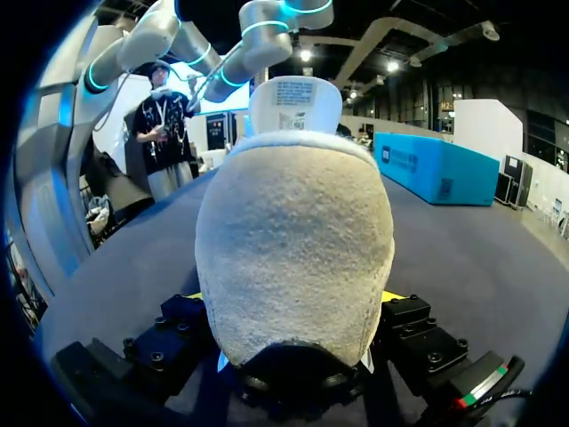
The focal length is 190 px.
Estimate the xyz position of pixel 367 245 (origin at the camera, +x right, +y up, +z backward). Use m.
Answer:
(0.021, -0.008, -0.054)

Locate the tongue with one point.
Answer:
(293,101)

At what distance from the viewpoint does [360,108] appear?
19.681ft

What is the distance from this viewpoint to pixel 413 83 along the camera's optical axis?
4.431 metres

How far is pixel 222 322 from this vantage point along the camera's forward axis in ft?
0.173

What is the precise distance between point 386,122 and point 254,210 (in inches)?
285.00

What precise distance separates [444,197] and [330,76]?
7.089 meters

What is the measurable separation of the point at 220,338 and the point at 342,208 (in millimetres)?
61

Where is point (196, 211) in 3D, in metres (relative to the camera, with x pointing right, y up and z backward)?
(-0.186, 0.014, -0.314)

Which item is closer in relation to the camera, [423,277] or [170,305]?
[170,305]

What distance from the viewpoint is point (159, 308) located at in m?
0.119

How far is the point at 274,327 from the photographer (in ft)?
0.162

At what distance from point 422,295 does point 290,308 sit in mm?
149

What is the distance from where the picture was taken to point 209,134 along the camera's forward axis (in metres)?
4.054

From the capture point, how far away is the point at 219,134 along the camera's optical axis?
160.56 inches

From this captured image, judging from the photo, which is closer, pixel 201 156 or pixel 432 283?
pixel 432 283

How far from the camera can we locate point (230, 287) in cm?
5.2

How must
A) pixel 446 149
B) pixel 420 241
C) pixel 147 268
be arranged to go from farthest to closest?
pixel 446 149 → pixel 420 241 → pixel 147 268
